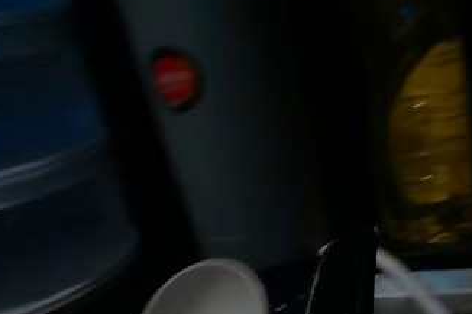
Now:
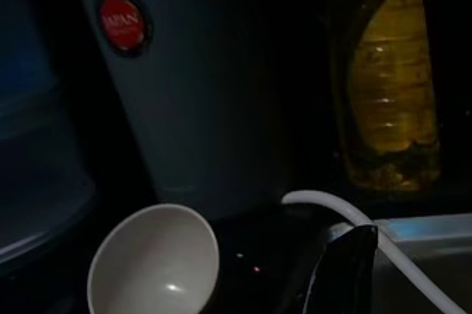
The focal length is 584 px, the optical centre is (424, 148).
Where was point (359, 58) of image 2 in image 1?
[398, 112]
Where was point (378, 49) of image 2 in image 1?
[417, 104]
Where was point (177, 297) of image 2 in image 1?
out of view
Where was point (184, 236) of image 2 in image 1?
[230, 293]
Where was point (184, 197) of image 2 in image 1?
[228, 247]
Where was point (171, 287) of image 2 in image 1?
out of view
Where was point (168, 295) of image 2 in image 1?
out of view
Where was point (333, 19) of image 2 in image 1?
[374, 74]
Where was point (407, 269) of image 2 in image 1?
out of view
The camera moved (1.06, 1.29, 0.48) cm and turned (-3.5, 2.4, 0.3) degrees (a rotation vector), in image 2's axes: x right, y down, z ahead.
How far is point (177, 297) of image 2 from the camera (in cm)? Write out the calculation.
Match in image 1: out of view, so can't triangulate
Depth by eye ≈ 30.8 cm
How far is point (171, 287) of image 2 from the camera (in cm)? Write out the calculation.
Match in image 1: out of view, so can't triangulate
Depth by eye ≈ 31.3 cm
